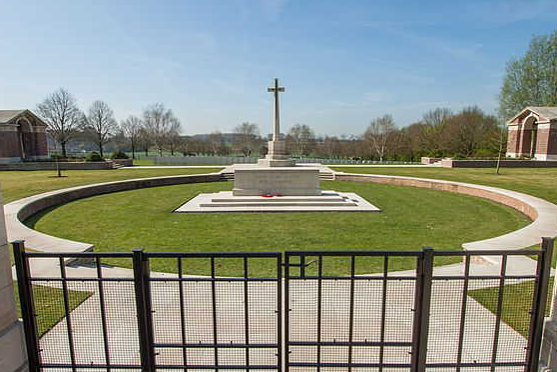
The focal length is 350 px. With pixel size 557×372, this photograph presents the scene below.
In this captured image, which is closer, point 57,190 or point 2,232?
point 2,232

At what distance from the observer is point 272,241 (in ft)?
30.6

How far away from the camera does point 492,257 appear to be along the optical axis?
7.40 meters

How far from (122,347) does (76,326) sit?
0.89m

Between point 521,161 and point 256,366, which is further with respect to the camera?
point 521,161

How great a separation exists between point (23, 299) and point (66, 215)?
10808 millimetres

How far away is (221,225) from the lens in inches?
442

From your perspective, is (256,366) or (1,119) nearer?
(256,366)

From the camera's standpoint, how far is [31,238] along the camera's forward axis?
8.29m

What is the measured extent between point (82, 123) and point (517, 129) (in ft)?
185

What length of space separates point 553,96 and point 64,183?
53327mm

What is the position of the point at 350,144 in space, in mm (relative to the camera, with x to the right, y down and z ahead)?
(16029, -9032, 78447)

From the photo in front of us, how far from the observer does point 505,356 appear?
3.99 meters

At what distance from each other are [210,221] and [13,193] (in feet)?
36.5

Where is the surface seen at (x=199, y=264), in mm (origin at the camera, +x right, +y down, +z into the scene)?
(-1691, 1680, 7392)

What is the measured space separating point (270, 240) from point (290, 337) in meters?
5.07

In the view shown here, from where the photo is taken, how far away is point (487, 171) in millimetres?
27964

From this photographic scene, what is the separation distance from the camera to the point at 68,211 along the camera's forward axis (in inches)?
521

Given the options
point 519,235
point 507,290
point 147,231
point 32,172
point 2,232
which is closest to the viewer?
point 2,232

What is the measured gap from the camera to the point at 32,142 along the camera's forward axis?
138ft

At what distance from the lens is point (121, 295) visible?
549cm

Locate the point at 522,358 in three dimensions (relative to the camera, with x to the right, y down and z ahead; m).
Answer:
(2.76, 1.96, 3.93)

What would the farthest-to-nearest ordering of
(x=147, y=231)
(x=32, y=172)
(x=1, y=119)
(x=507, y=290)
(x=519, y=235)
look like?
(x=1, y=119) > (x=32, y=172) > (x=147, y=231) > (x=519, y=235) > (x=507, y=290)
